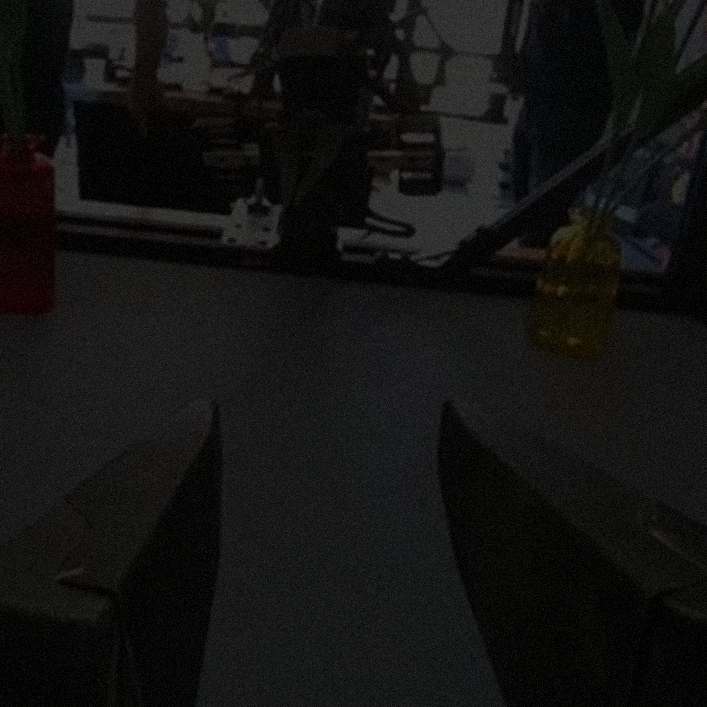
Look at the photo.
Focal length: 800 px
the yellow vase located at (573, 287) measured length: 11.7 centimeters
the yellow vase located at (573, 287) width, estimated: 6.0 centimeters
